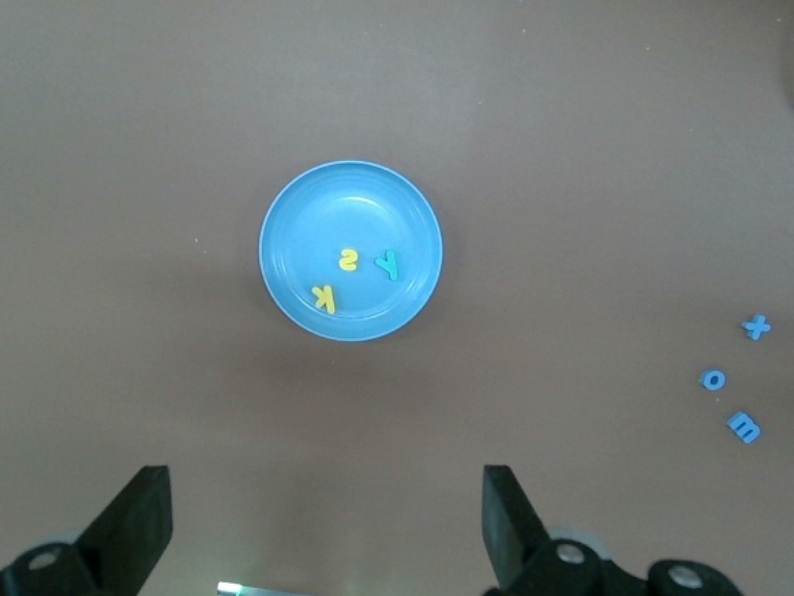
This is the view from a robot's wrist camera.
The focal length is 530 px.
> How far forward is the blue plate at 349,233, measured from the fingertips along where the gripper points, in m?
I'd say 0.431 metres.
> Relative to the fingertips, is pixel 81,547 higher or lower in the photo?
In the photo, pixel 81,547 appears lower than the fingertips.
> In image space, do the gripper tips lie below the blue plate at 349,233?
Yes.
